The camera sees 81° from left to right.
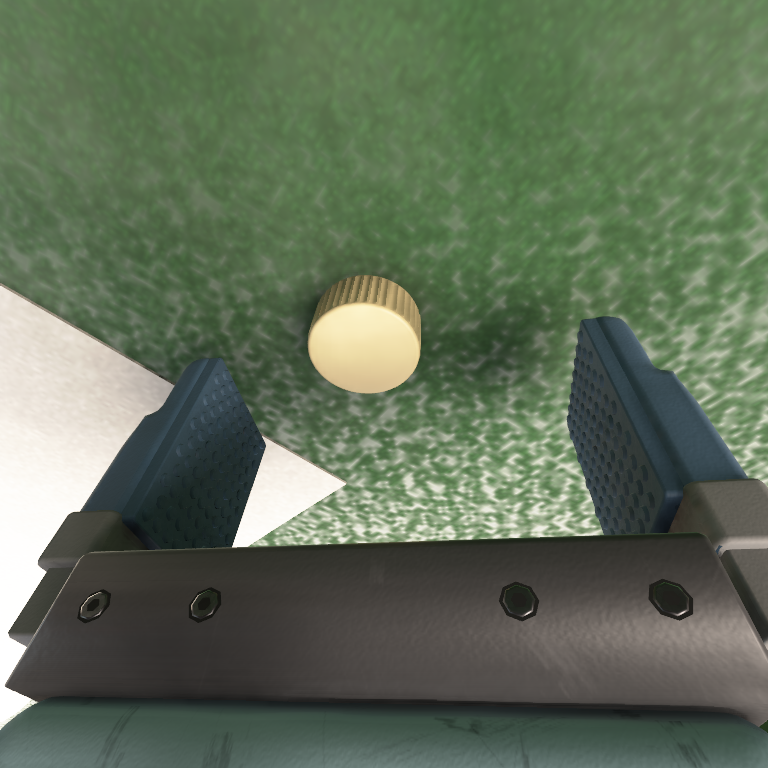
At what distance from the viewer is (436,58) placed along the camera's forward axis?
9.5cm

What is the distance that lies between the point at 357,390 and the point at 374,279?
33 millimetres

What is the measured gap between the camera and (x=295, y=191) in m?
0.114

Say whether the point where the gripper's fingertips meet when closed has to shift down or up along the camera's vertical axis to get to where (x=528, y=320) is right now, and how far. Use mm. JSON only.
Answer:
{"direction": "up", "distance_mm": 21}

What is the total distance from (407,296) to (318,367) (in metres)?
0.033

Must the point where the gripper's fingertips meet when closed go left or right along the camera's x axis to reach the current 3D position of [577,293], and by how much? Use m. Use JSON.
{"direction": "right", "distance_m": 0.050}

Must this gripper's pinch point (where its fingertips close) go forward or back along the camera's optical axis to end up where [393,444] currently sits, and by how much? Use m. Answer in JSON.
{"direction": "forward", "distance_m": 0.044}

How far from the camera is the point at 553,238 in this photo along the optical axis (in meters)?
0.118

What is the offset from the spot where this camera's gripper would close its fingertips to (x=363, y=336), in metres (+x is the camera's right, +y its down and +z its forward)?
(-0.010, -0.015, -0.008)

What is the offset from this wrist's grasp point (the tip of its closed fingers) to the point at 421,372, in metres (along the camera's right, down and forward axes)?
(0.008, -0.006, 0.019)

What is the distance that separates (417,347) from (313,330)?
0.094 ft

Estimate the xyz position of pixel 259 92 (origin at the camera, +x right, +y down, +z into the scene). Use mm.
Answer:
(-28, -65, 101)

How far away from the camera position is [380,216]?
117mm

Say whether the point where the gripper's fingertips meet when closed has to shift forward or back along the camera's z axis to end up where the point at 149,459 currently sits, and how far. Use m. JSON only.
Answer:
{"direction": "back", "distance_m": 0.033}

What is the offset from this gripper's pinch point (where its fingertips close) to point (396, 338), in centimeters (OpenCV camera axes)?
(-0.1, -1.4, -0.9)

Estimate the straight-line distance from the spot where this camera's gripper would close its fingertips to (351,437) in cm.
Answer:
5.0

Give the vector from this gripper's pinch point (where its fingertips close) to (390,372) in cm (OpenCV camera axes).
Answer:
(-0.3, -0.5, -0.1)

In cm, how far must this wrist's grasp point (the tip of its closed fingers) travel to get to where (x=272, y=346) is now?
4.6

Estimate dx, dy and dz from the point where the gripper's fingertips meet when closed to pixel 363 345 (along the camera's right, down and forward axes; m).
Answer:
(-0.010, -0.013, -0.006)

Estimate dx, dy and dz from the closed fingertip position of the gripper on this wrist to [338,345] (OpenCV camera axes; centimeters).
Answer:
(-1.7, -1.3, -0.6)
